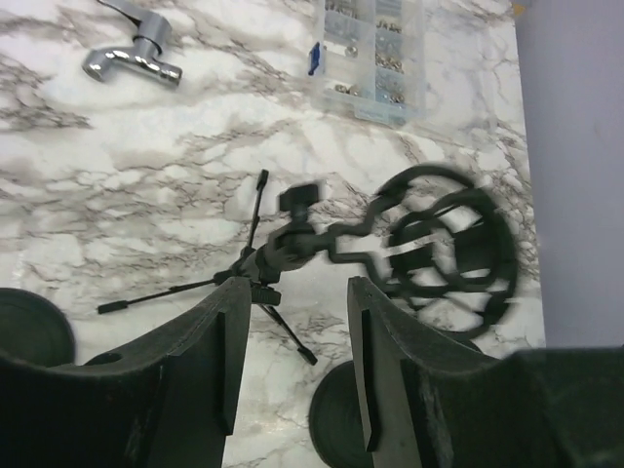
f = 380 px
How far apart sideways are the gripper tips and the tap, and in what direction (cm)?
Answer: Left 15.8 cm
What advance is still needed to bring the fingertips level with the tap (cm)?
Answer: 27.9 cm
